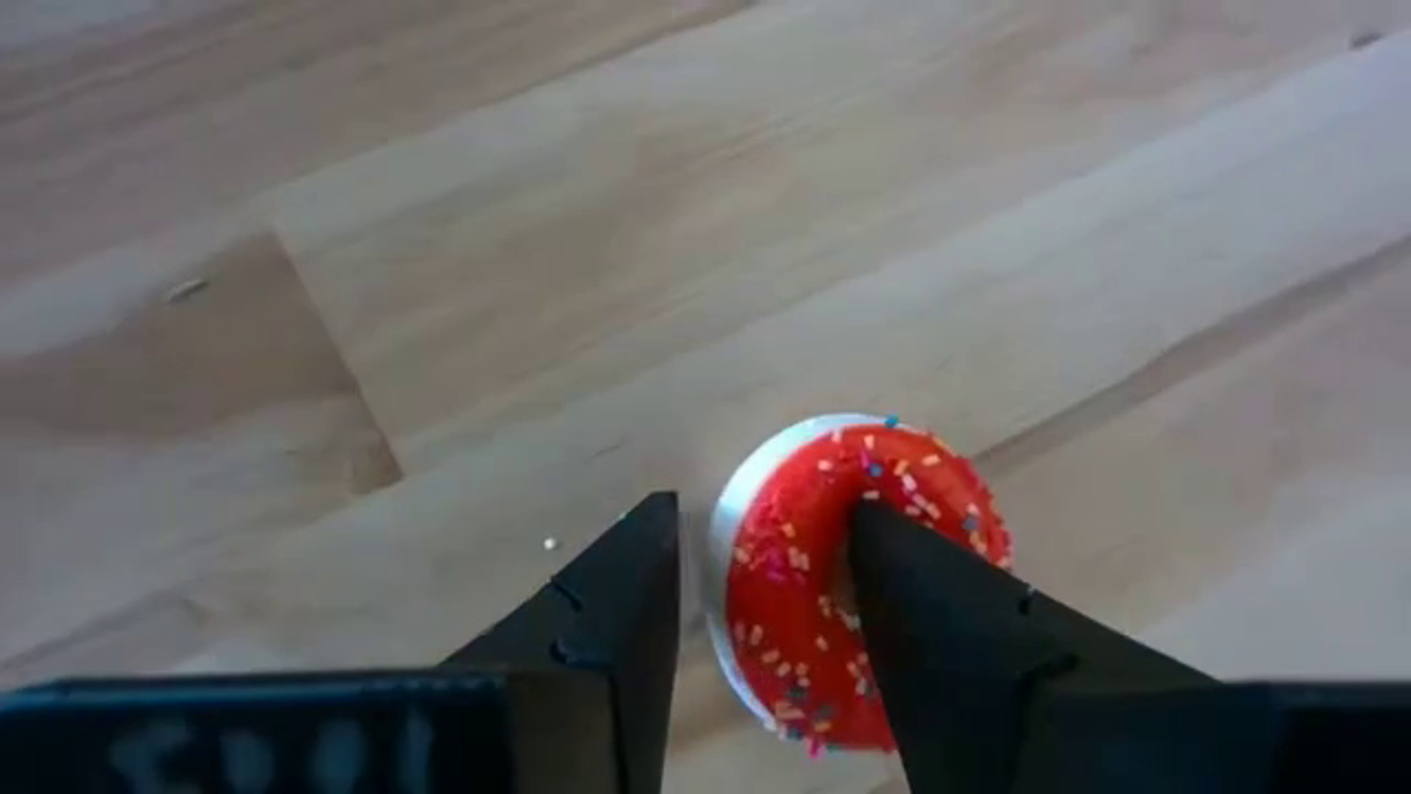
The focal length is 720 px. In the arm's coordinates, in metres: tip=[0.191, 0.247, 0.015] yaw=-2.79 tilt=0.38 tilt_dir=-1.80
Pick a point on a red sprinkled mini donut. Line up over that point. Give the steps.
Red sprinkled mini donut: pixel (909, 490)
Where the gripper would land: (777, 527)
Gap right in the picture ≈ 0.011 m
Gap up in the picture ≈ 0.009 m
Picture right, in the arm's axes = (cos(yaw), sin(yaw)) = (cos(-2.79), sin(-2.79)) = (-0.939, -0.344)
Picture up, in the arm's axes = (-sin(yaw), cos(yaw)) = (0.344, -0.939)
Move = gap right · picture right + gap up · picture up = 0.011 · (-0.939, -0.344) + 0.009 · (0.344, -0.939) = (-0.007, -0.012) m
New position = tip + move = (0.191, 0.247) + (-0.007, -0.012) = (0.184, 0.235) m
Distance to move = √((-0.007)² + (-0.012)²) = 0.014 m
Already lined up (within 0.02 m)? 0.014 < 0.02, so yes
